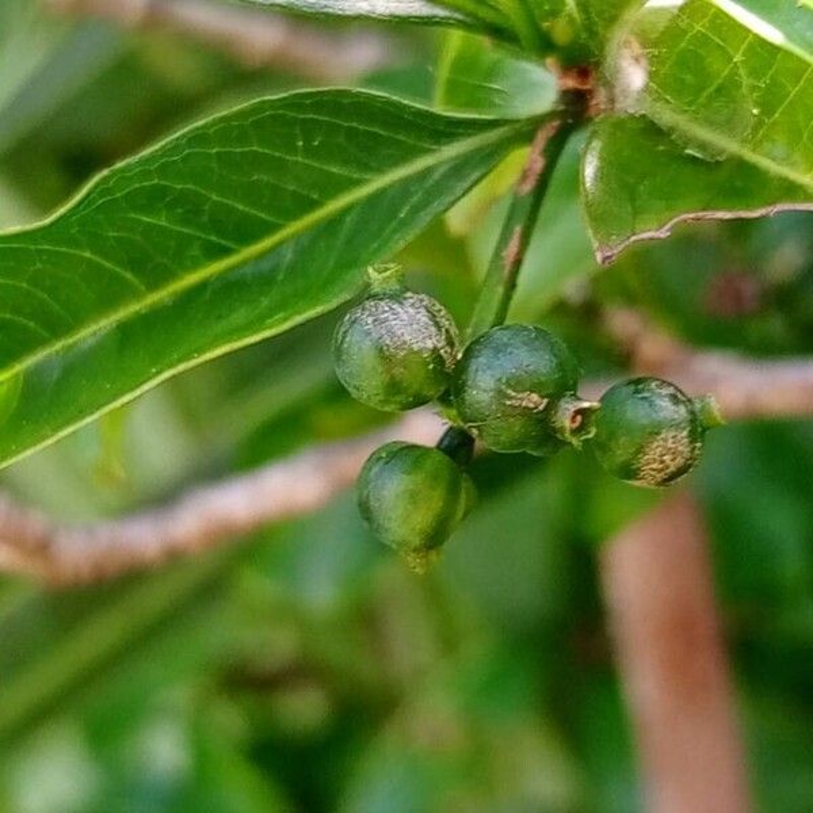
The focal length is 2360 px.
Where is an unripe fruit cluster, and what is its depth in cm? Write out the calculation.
Pixel: (491, 411)
Opposite edges: (350, 392), (716, 424)
Size in pixels = √((716 − 350)² + (424 − 392)²) = 367 px
Physical size ≈ 1.8 cm
Depth = focal length × physical size ÷ size in pixels = 2360 × 1.8 ÷ 367 = 11.6 cm
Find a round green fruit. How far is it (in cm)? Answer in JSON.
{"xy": [520, 392], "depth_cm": 11.6}
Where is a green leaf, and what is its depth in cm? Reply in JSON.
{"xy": [491, 79], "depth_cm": 14.2}
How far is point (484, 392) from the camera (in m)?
0.116
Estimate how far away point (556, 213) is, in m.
0.170
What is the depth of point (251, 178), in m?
0.129
